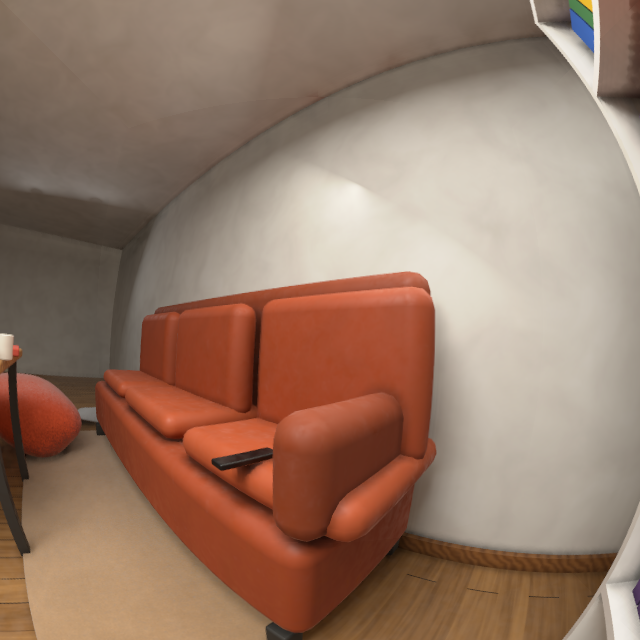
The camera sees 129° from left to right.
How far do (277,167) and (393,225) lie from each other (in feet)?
3.58

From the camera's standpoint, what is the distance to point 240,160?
7.120 ft

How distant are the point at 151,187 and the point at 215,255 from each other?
171.6 centimetres

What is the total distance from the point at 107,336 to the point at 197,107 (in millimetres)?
4958

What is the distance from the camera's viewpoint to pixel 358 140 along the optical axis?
1406 mm

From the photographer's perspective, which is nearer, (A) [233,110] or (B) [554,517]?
(B) [554,517]

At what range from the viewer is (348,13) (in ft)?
2.95

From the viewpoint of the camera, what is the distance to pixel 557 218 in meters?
0.78

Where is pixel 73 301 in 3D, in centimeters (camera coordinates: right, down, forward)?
(-482.1, -36.2, 407.0)

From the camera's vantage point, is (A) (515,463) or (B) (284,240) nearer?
(A) (515,463)

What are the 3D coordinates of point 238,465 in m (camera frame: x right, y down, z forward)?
(-0.194, 0.346, 0.595)

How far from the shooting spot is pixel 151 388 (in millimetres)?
1426

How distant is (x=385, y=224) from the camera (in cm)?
126.0

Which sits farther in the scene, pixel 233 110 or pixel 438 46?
pixel 233 110

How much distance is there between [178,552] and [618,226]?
2180 mm

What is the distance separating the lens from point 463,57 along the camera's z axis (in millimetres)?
998

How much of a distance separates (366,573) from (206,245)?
8.137 ft

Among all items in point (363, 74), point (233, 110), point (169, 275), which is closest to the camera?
point (363, 74)

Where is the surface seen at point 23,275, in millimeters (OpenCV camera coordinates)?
(-5532, -830, 3161)

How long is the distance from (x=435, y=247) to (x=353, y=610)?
1441mm

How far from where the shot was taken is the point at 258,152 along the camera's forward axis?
2.01 m

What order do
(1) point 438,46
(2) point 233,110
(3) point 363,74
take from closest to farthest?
(1) point 438,46, (3) point 363,74, (2) point 233,110

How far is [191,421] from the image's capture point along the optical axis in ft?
3.39
